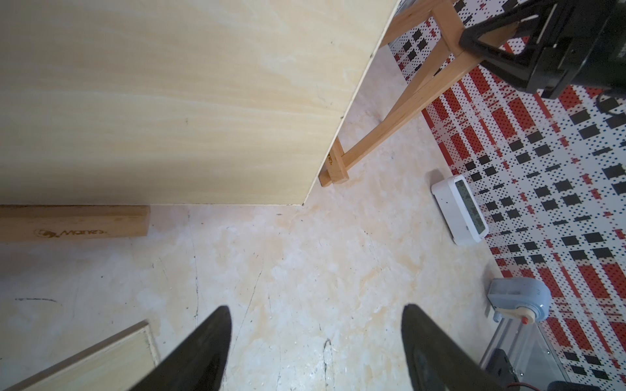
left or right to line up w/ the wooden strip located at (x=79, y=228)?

left

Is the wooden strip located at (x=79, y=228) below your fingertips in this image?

no

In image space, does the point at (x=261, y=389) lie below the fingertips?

yes

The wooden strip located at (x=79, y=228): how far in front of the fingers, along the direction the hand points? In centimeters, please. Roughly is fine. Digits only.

7

